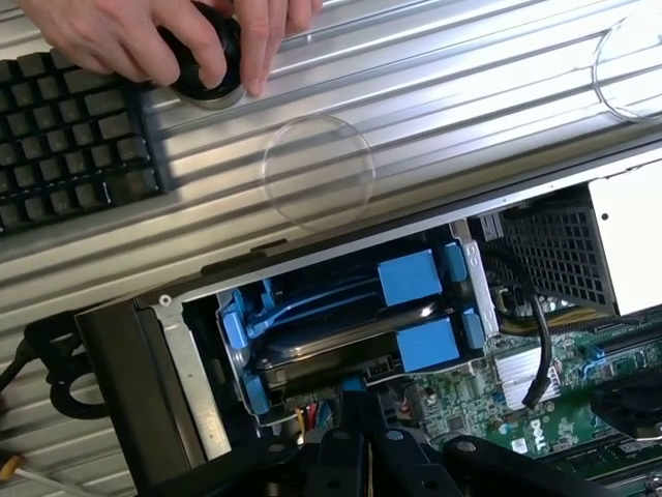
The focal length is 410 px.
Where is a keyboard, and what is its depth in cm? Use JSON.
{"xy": [77, 154], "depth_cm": 30.1}
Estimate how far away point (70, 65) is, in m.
0.298
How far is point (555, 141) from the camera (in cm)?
35.0
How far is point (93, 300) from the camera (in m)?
0.343
